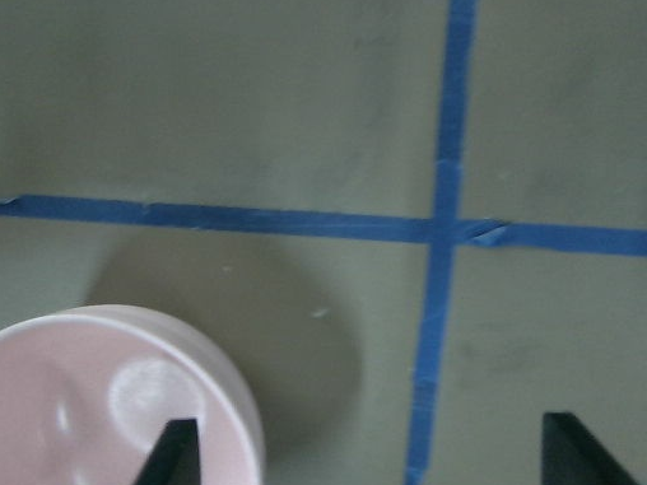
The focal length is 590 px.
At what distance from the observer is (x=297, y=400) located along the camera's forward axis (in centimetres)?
24.9

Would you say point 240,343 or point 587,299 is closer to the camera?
point 587,299

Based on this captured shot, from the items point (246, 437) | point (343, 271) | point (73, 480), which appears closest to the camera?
point (246, 437)

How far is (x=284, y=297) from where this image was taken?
0.782 feet

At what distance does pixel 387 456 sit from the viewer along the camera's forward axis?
250 millimetres

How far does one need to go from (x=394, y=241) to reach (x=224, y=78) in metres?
0.089

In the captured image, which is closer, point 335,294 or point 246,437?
point 246,437

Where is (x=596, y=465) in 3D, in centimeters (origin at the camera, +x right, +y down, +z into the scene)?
(5.5, 4.5, 12.1)

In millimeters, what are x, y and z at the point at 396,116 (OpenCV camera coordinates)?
(27, -47, 217)

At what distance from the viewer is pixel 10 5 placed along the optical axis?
224 mm

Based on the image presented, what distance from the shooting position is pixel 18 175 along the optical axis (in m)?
0.240

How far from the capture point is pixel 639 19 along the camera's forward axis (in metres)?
0.199

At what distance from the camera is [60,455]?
0.840 ft

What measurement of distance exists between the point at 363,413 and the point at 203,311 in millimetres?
78

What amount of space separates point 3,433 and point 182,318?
0.082m

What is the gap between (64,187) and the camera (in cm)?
23.9

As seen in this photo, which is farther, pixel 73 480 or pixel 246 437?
pixel 73 480

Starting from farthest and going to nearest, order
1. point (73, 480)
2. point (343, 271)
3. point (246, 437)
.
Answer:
point (73, 480)
point (343, 271)
point (246, 437)

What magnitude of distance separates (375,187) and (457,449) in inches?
4.47

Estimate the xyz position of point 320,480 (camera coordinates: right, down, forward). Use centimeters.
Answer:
(-0.1, 10.2, 25.6)

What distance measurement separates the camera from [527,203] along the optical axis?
21.8cm

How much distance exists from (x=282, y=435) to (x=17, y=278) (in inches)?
5.16

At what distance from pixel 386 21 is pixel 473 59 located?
0.034 meters
